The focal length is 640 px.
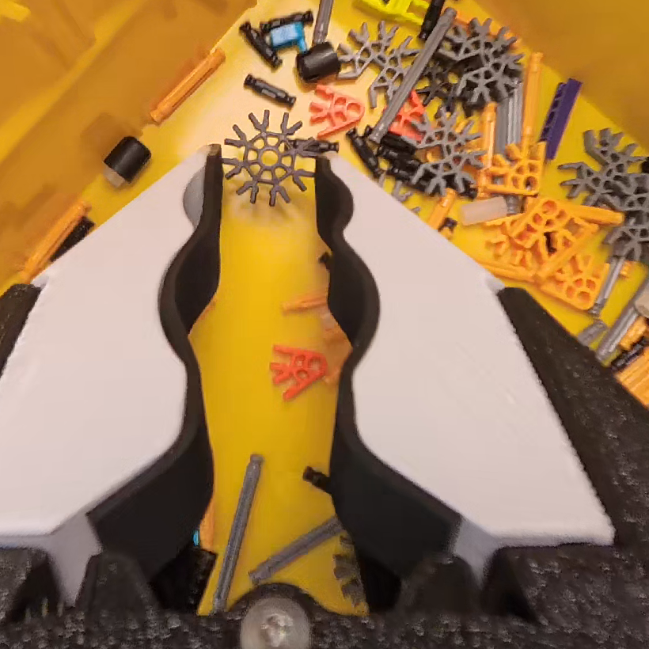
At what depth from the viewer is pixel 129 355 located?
0.083m

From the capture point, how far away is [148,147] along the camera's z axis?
16.0cm

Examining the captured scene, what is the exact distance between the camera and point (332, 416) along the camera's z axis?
17.3 cm

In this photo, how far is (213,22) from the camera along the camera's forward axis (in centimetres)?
14.7

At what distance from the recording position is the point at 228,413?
0.555 feet

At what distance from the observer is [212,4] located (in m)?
0.139

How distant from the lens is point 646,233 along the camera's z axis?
0.173 meters

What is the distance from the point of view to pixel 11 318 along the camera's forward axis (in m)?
0.087
